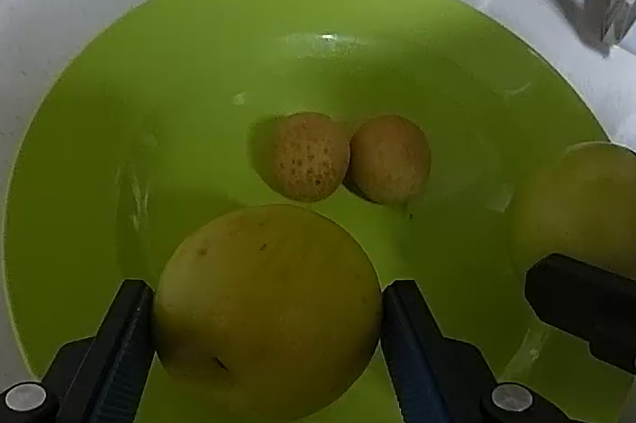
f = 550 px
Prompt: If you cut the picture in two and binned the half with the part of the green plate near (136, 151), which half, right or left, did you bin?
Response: left

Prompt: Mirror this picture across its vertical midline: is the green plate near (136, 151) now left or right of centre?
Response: right

